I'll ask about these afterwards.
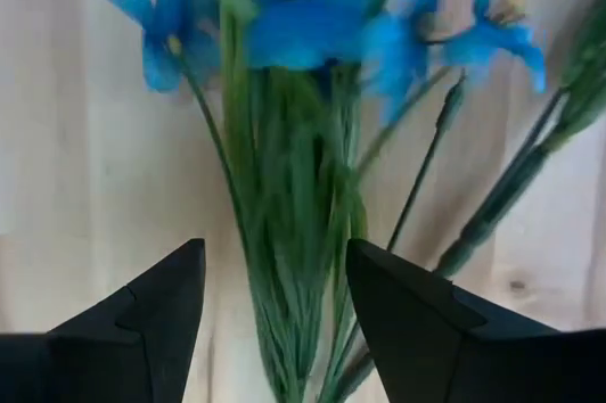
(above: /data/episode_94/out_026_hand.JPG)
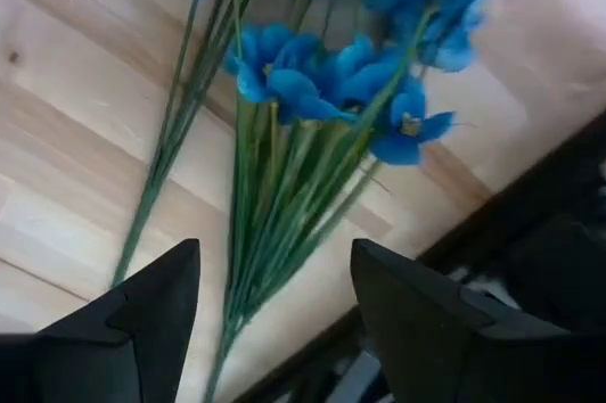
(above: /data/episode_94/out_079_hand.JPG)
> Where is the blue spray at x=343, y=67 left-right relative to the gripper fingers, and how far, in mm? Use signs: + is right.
17
